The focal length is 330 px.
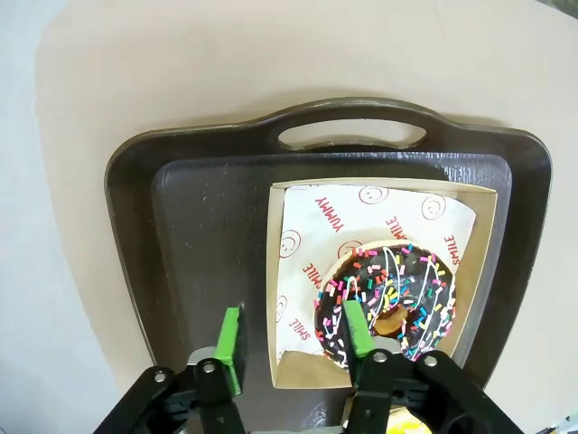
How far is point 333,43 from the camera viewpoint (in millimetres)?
169

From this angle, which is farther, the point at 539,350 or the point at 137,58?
the point at 539,350

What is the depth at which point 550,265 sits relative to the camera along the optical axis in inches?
8.92

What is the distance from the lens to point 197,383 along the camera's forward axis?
90 millimetres

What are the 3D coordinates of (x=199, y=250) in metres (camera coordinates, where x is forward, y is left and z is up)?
(0.208, 0.059, -0.019)

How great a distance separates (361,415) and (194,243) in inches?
6.26

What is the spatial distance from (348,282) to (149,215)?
0.129 m

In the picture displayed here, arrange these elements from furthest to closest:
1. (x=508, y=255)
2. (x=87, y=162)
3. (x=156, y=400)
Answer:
(x=508, y=255) > (x=87, y=162) > (x=156, y=400)

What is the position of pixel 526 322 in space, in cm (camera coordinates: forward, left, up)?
(24.9, -23.3, -9.8)

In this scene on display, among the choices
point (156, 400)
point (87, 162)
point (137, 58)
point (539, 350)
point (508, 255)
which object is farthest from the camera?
point (539, 350)

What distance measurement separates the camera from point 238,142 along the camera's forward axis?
0.174m

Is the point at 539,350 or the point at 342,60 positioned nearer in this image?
the point at 342,60

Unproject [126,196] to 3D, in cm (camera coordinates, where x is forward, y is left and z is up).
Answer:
(18.1, 9.8, 1.5)

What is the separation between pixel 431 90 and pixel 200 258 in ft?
0.602

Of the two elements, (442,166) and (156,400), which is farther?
(442,166)

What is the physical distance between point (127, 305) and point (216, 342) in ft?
0.249

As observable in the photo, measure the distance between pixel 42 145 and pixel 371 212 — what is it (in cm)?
22.9

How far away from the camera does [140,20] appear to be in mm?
159

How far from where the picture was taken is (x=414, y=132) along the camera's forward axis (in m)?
0.178

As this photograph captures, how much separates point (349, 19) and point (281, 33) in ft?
0.136

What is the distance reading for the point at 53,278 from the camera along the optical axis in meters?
0.222

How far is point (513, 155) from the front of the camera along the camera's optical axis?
0.183 metres

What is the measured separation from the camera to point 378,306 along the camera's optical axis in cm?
18.2
